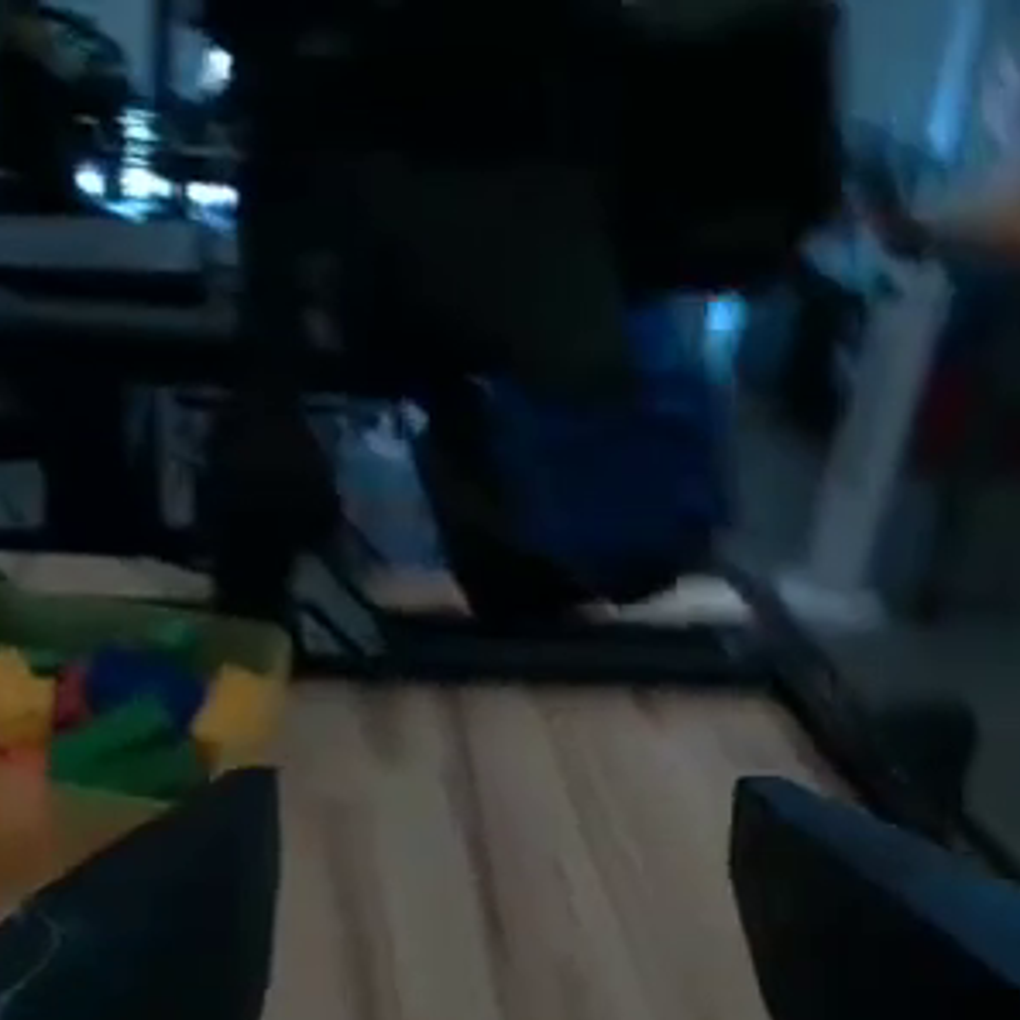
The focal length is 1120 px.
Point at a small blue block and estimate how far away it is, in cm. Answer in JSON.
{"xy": [132, 674], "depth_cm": 59.6}
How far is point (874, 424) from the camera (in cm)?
300.3
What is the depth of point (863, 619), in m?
3.088
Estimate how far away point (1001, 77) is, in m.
3.346
